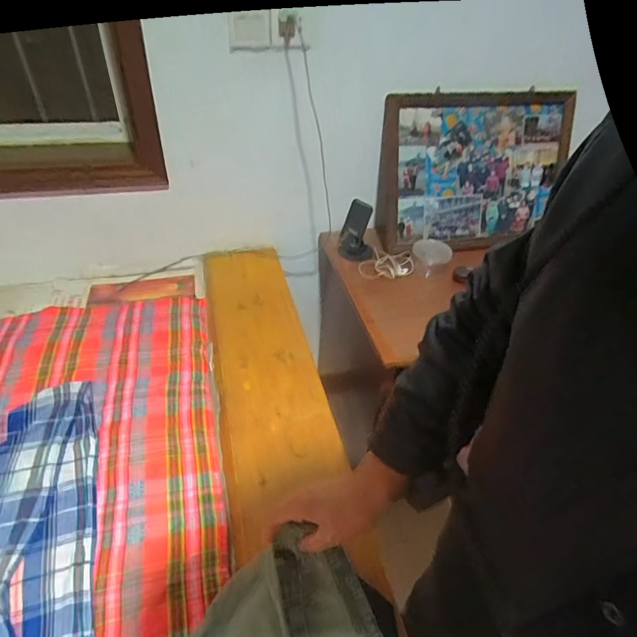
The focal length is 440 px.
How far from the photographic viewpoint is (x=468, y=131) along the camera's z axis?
1141mm

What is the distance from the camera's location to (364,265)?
1.134 meters

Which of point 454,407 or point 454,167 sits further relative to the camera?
point 454,167

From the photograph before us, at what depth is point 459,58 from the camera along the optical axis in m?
1.087

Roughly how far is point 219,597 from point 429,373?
0.407 m

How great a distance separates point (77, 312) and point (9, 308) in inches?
9.99

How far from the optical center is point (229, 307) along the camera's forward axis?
3.596 ft

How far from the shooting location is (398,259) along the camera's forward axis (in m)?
1.180

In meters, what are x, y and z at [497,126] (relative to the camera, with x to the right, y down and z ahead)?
(0.476, -0.510, 1.170)

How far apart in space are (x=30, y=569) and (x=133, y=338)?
0.464 meters

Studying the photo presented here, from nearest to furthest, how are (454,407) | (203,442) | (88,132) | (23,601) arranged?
(454,407) → (23,601) → (203,442) → (88,132)

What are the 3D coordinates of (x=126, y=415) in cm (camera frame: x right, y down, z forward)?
(-36.0, 18.2, 82.6)

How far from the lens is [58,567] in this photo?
65.6cm

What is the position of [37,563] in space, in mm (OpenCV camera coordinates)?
(-419, 366, 659)

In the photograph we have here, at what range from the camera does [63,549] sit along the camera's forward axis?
67.5cm

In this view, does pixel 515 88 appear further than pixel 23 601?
Yes

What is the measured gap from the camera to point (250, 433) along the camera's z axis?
82.3 cm

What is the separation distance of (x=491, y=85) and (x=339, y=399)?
1.139 meters

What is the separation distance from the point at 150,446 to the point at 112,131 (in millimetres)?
707

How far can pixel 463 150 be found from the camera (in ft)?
3.799

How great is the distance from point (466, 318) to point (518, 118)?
98.2 centimetres

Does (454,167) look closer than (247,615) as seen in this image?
No

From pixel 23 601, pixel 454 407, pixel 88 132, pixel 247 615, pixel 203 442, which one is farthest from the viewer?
pixel 88 132
